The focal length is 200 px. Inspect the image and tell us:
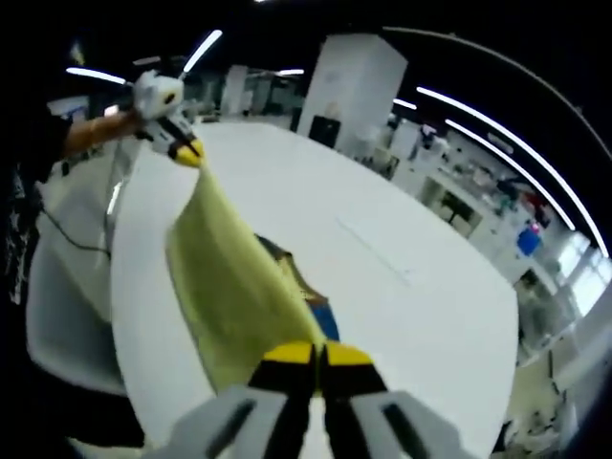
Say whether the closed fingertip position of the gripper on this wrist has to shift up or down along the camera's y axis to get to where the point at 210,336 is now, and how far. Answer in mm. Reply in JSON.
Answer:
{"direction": "down", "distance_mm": 50}

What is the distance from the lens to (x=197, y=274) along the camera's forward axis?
237 millimetres

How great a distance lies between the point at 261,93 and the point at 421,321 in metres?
5.727

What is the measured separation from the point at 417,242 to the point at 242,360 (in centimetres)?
60.7

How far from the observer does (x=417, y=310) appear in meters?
0.378

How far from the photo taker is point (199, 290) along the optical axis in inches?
8.86

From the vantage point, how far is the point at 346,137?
253.3 cm

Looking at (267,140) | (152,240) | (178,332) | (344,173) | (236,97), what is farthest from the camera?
(236,97)

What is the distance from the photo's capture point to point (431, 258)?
54.8 cm

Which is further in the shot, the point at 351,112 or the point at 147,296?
the point at 351,112

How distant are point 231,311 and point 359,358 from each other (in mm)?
139

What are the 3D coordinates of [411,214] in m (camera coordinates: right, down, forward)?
(0.403, -0.132, 0.760)

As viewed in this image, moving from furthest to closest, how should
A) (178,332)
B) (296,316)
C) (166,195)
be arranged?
(166,195), (178,332), (296,316)

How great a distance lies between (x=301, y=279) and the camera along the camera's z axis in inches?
14.27

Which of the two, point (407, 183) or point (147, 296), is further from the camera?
point (407, 183)

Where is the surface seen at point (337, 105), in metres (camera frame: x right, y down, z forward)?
(0.308, -1.950, 2.270)

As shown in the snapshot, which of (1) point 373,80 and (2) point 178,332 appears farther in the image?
(1) point 373,80

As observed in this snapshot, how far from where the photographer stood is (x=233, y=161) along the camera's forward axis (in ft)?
2.377

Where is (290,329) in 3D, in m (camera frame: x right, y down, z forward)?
(-0.016, 0.053, 0.121)

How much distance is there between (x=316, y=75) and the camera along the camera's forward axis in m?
2.242

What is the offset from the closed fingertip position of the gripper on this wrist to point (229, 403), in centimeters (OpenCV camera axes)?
(-4.0, -0.3, -8.0)

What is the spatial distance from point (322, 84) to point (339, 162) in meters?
2.265

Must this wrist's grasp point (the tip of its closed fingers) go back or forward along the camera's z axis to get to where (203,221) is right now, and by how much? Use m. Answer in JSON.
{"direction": "forward", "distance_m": 0.109}

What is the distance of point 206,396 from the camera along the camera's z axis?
0.566ft

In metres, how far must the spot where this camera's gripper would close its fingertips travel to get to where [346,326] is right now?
0.206

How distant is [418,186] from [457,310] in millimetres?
2007

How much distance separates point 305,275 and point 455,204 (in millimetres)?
3155
